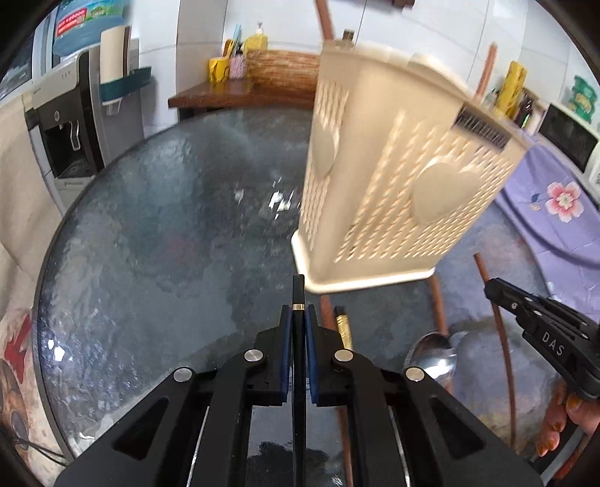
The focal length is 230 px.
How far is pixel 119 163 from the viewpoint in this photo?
25.5 centimetres

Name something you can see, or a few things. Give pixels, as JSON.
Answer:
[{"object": "glass table", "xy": [149, 244]}]

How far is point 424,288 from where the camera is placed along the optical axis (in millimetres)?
191

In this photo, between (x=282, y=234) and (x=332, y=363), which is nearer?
(x=332, y=363)

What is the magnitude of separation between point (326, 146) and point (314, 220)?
5.2cm

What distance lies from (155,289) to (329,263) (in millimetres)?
133

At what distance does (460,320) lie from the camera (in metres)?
0.173

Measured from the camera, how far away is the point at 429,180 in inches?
3.90

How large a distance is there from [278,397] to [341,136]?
10.3cm

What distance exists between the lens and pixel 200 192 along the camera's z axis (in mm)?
231

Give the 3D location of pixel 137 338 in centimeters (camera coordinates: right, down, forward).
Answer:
(-11.5, 6.1, 12.5)

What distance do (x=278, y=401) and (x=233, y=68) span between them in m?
1.044

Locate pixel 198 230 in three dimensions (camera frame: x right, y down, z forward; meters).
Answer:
(-0.093, -0.020, 0.196)

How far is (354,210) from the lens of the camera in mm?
111

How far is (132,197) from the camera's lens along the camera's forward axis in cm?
21.2

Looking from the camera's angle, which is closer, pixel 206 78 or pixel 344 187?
pixel 344 187

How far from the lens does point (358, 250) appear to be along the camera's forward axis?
143 mm

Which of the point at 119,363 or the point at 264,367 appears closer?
the point at 264,367
